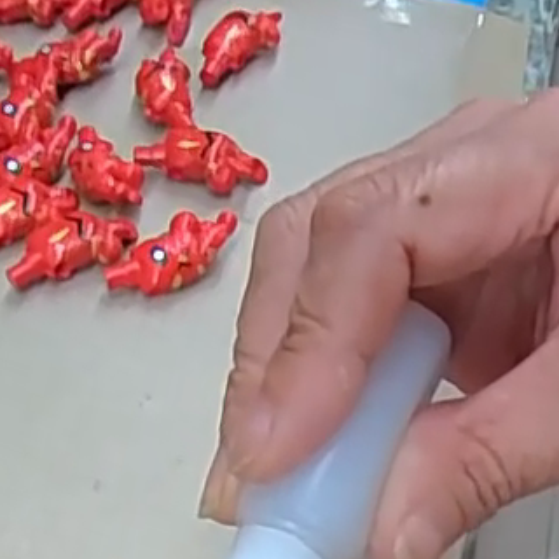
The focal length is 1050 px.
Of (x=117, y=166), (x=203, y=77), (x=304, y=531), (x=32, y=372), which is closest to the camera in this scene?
(x=304, y=531)

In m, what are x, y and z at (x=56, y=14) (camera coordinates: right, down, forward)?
(-0.083, -0.098, 0.398)

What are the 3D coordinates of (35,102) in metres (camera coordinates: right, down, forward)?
(-0.082, -0.060, 0.357)

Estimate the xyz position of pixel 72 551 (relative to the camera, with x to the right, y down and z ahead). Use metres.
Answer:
(-0.054, 0.071, 0.268)

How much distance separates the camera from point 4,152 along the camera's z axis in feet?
1.134

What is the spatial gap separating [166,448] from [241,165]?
10.3 cm

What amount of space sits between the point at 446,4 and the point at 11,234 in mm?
195

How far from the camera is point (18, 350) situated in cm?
30.5

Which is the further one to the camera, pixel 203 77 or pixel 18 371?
pixel 203 77

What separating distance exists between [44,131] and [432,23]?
158mm

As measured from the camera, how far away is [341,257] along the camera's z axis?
0.170m

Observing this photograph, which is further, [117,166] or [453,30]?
[453,30]

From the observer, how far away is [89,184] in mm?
337

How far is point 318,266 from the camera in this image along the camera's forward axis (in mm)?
173

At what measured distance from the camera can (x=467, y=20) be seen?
1.363ft

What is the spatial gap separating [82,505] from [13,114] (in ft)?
0.476

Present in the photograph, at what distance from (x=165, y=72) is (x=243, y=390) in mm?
202

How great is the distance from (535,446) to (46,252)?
182mm

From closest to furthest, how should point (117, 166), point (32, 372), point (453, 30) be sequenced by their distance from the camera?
point (32, 372)
point (117, 166)
point (453, 30)

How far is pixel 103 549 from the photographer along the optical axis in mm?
269

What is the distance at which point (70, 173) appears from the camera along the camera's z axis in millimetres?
345

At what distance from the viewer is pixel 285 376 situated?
17.1 cm

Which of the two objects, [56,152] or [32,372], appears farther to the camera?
[56,152]
